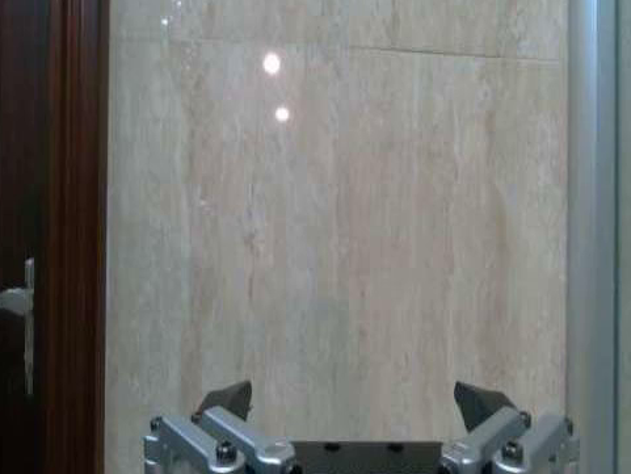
What is the distance between the camera and pixel <400, 50>?
487 millimetres
Depth estimate for pixel <375, 363>, please.
475 millimetres
Judge whether pixel <611, 324> lies more than 180 millimetres away from the camera.
yes
Depth to pixel <138, 351>, please.
468 millimetres
How far does the camera sit from pixel <332, 55>?
484 millimetres
How far does pixel <332, 55> sit from pixel <163, 29>?
187 millimetres
depth of pixel <163, 29>
479 millimetres
Please give distance of pixel <356, 0> from pixel <400, 50>.
66 millimetres
